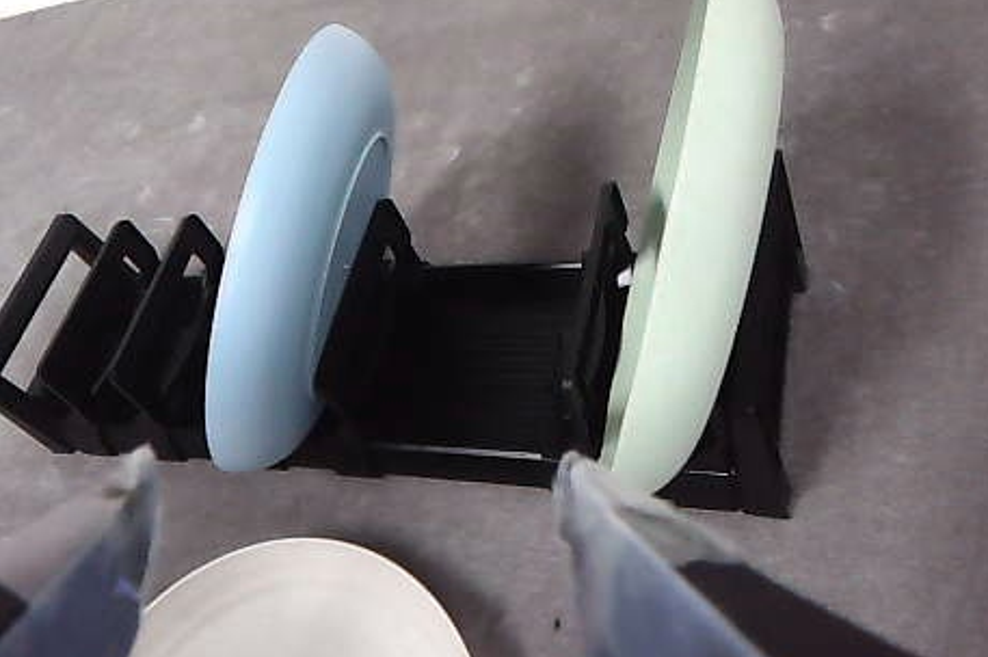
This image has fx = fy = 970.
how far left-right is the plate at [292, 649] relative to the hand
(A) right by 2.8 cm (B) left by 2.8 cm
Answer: B
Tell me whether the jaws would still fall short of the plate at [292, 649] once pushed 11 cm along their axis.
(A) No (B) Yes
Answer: B
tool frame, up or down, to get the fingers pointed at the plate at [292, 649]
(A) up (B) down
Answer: B
